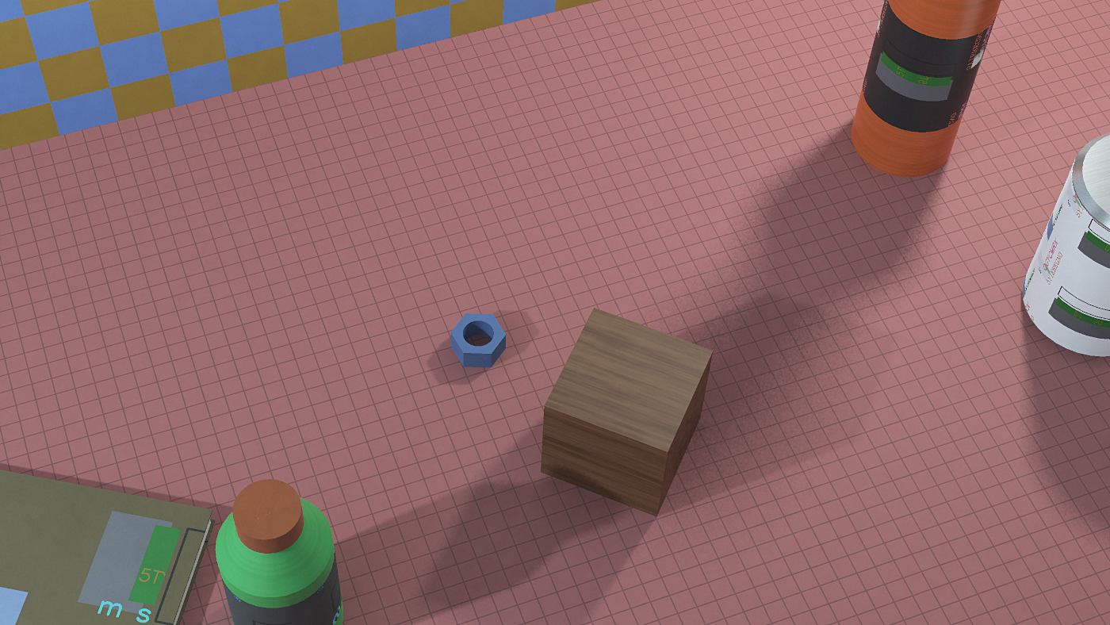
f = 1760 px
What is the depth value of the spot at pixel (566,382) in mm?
865
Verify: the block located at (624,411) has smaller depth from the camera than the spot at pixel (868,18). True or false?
true
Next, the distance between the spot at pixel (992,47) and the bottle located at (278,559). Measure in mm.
576
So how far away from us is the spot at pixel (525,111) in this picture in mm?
1052
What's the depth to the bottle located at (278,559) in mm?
776
